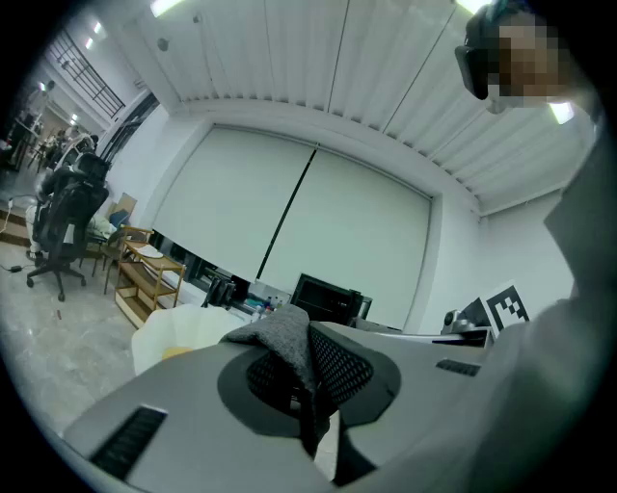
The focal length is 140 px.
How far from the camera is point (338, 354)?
68mm

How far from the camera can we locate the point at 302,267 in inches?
56.31

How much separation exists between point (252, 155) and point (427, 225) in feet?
8.028

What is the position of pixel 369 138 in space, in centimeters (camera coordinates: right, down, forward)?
(72.6, -130.8, 144.0)

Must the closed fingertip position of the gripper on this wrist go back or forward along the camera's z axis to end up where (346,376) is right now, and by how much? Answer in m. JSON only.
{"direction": "back", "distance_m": 0.051}

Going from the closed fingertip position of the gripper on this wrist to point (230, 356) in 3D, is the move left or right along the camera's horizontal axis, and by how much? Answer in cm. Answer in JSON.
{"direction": "left", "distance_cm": 4.5}

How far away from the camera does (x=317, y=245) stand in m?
1.473

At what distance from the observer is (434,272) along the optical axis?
4.403 feet

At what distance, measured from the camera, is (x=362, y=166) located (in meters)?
1.664

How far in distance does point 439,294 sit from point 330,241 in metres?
1.410

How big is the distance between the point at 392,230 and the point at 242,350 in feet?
5.965

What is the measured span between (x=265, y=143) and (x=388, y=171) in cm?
165.1

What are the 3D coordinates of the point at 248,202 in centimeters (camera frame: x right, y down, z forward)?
(-67.1, -48.4, 149.7)

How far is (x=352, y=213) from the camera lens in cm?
155.1

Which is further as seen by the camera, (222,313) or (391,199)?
(391,199)

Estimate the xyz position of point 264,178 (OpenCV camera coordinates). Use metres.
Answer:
(-0.515, -0.787, 1.553)

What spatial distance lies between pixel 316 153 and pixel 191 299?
2.154m

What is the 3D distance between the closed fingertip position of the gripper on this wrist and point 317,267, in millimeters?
1341

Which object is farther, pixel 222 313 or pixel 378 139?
pixel 378 139

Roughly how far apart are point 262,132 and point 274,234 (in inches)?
58.26

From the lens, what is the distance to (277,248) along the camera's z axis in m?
1.442

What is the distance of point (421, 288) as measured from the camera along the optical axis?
1413 mm

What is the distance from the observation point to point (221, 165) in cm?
155.9

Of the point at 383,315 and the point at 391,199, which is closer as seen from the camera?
the point at 383,315

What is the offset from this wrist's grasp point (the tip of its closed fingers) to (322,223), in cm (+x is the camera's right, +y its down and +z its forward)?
(13.0, -29.2, 140.0)
